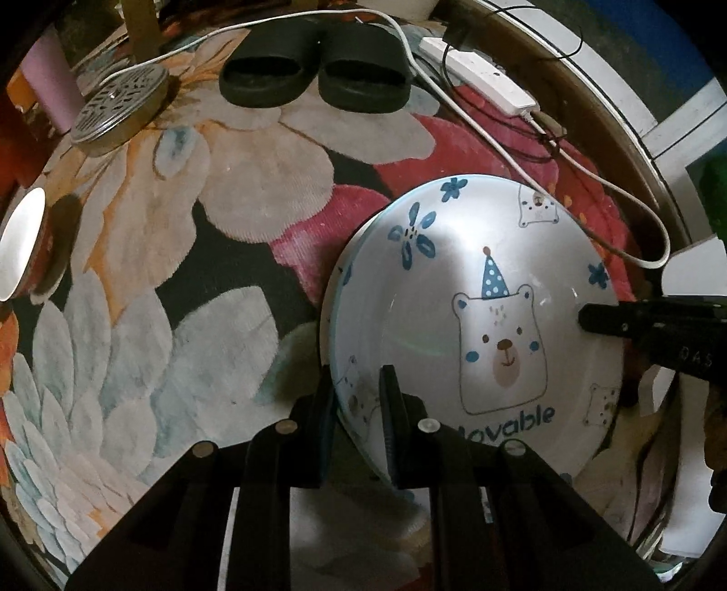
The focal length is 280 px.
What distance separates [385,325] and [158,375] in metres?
0.153

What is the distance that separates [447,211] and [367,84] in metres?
0.190

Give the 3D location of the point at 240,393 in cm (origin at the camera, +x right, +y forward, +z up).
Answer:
(-7.6, 15.6, -5.7)

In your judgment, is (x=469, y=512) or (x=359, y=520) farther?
(x=359, y=520)

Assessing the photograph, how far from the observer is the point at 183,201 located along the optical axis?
176mm

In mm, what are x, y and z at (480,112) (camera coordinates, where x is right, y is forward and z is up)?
(148, 269, 240)

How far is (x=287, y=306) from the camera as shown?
0.573ft

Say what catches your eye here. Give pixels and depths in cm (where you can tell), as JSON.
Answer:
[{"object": "pink cylinder bottle", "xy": [49, 91]}, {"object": "flower-patterned rug", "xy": [204, 237], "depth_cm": 17.3}, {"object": "perforated round metal lid", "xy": [121, 108]}]

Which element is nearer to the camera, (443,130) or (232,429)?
(232,429)

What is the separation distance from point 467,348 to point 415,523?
13.1cm

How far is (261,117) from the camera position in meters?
0.206

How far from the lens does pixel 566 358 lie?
5.89 inches

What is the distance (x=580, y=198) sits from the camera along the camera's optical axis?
0.275 meters

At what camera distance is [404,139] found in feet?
0.745

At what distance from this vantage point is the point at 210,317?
16.3 cm

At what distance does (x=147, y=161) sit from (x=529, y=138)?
1.458ft

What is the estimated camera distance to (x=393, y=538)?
144 millimetres

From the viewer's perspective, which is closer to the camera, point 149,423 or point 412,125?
point 149,423
